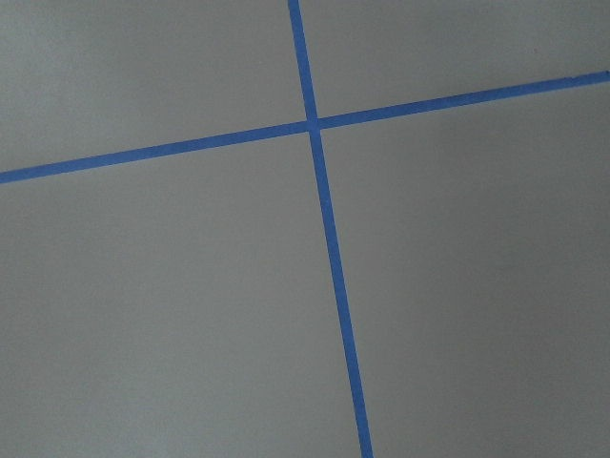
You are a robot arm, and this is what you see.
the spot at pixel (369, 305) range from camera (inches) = 16
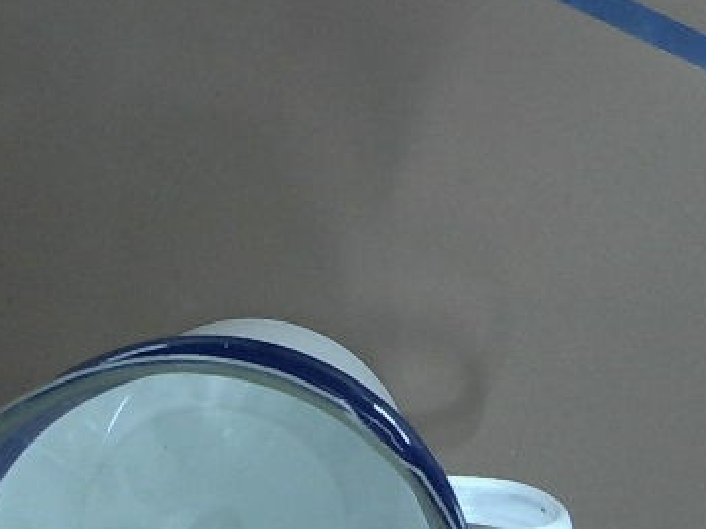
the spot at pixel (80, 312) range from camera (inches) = 12
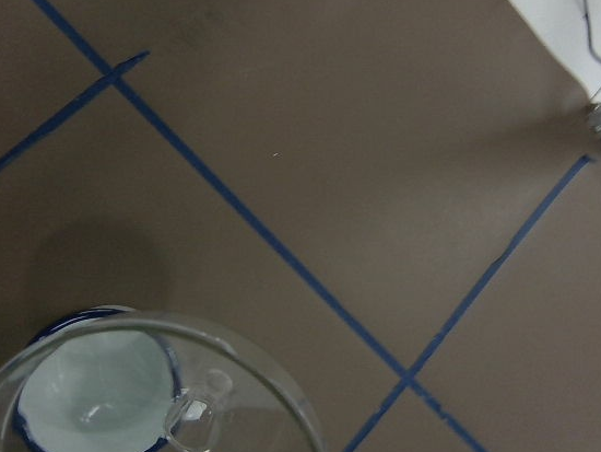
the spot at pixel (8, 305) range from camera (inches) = 16
